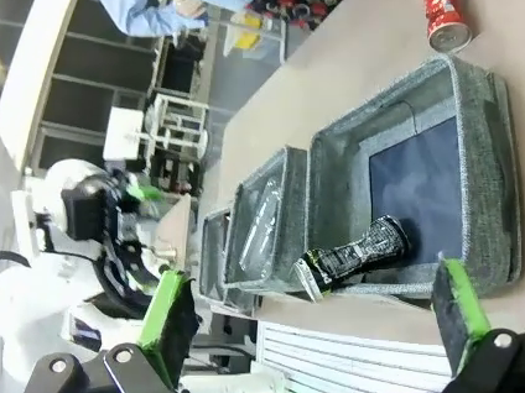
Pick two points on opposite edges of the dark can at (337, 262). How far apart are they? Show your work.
Real size ≈ 13.3 cm
Edge pixels: (300, 282), (404, 229)
Size in the image = √((404 − 300)² + (282 − 229)²) = 117 px
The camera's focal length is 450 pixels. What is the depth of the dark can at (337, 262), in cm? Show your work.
Distance from the camera = focal length × real size / size in the image = 450 × 13.3 / 117 = 51.2 cm
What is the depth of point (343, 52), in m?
0.781
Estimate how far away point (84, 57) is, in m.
5.932
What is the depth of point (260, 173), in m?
0.823
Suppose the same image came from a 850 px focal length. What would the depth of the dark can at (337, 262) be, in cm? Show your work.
Distance from the camera = focal length × real size / size in the image = 850 × 13.3 / 117 = 96.6 cm
